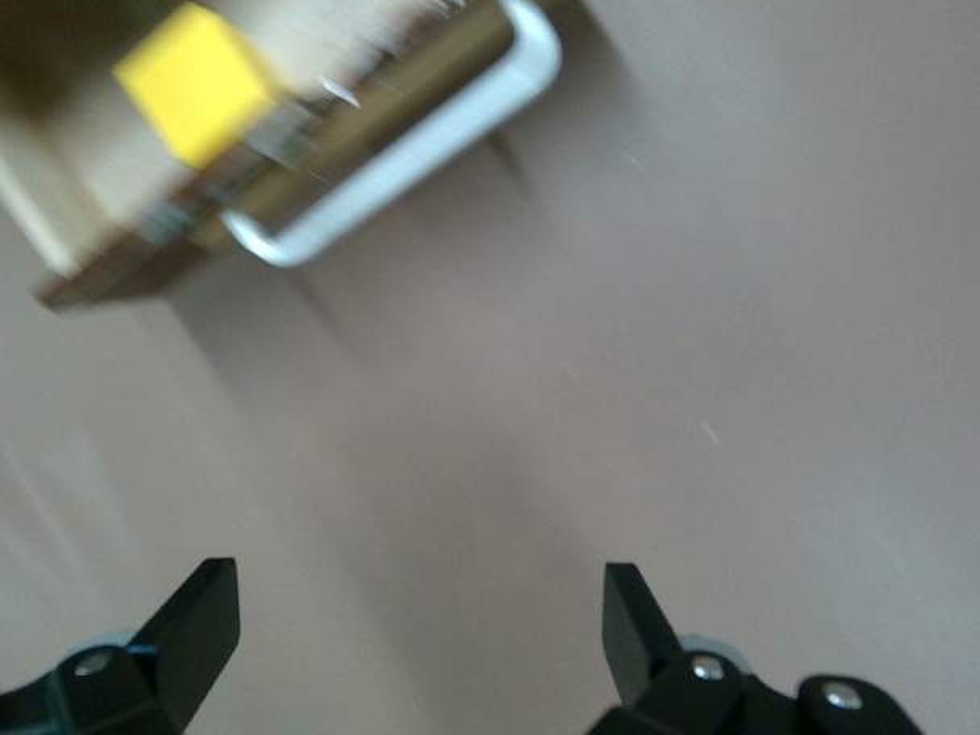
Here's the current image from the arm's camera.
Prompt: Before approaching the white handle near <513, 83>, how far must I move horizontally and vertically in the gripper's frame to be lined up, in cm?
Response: 3.2 cm right, 16.6 cm up

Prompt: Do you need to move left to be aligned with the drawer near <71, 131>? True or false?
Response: true

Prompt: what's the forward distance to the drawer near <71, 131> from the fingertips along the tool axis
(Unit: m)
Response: 0.187 m

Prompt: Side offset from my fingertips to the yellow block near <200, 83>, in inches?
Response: 4.1 in left

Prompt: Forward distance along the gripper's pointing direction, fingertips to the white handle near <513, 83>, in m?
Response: 0.137 m

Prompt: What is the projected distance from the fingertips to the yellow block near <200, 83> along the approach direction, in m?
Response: 0.126 m

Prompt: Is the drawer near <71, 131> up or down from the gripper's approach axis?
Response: up

